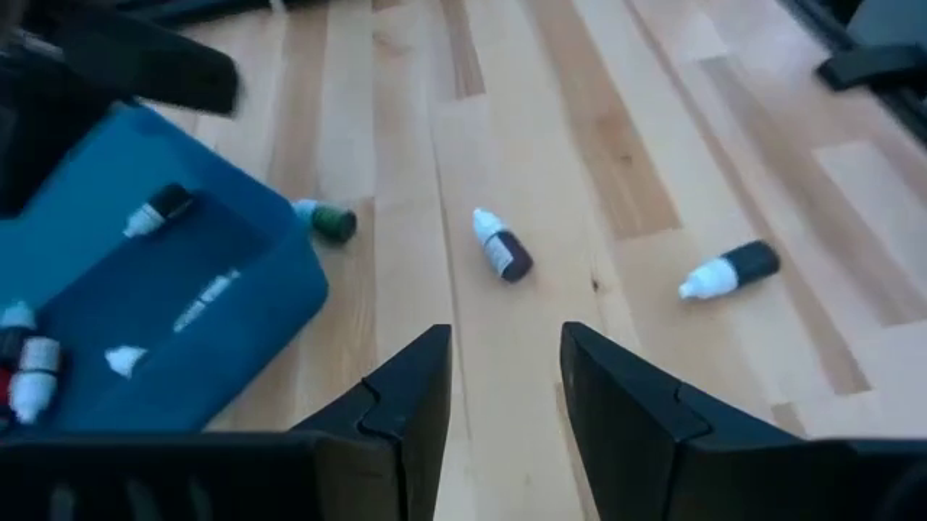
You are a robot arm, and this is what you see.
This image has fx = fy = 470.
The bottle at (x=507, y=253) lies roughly 14.1 cm from the fingertips.
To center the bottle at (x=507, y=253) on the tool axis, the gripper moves 1.1 cm to the right and 2.4 cm down.
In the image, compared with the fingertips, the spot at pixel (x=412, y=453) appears lower.
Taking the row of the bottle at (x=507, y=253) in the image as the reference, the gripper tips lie below it.
